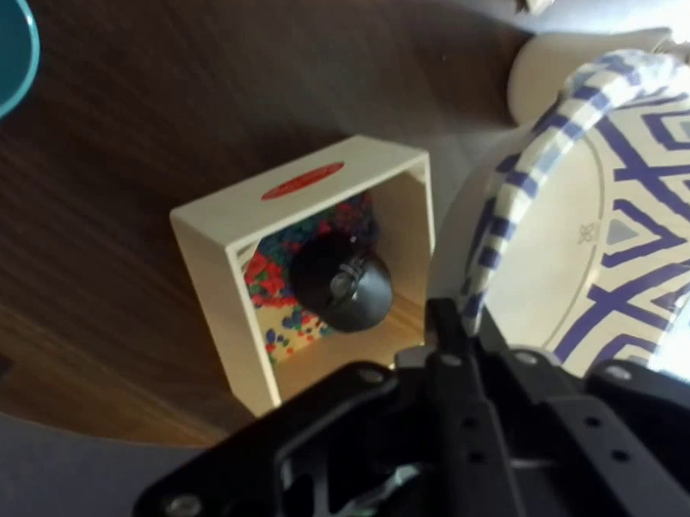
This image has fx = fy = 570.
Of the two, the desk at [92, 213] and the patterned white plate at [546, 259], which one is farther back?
the desk
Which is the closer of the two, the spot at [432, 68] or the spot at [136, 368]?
the spot at [136, 368]
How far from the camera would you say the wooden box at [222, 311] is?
11.8 in
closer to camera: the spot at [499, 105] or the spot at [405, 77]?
the spot at [405, 77]
